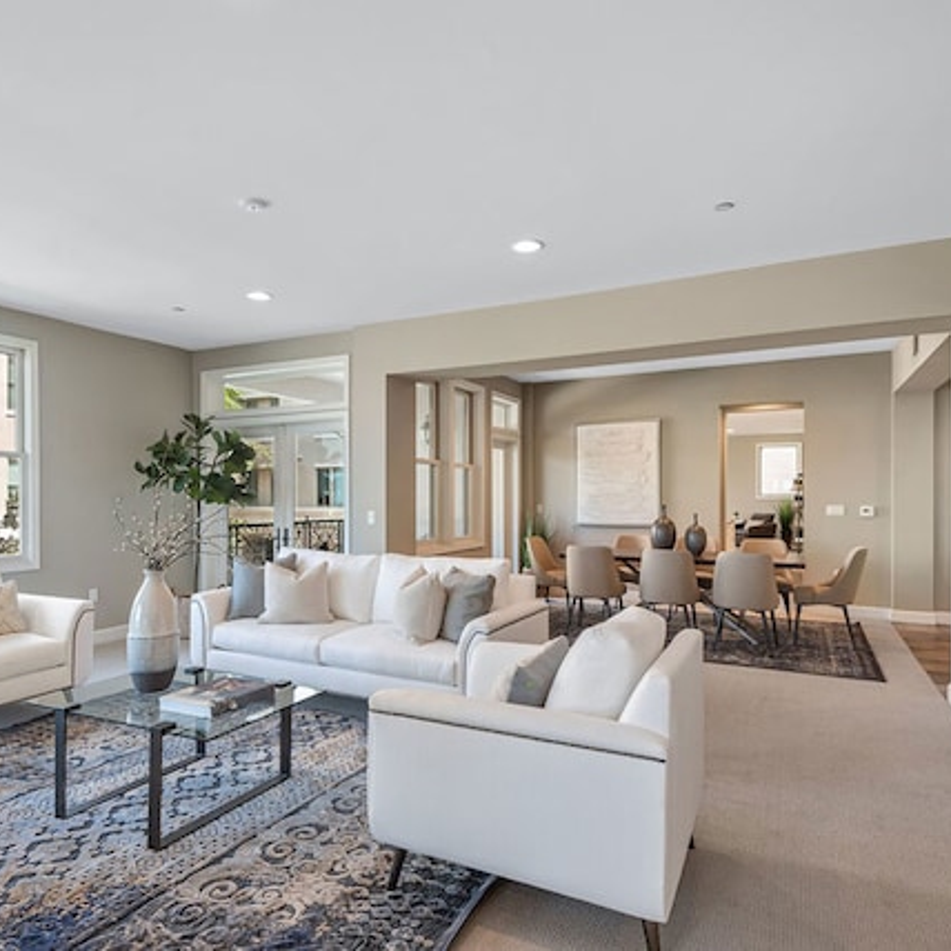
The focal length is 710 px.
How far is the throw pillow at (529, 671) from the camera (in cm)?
231.6
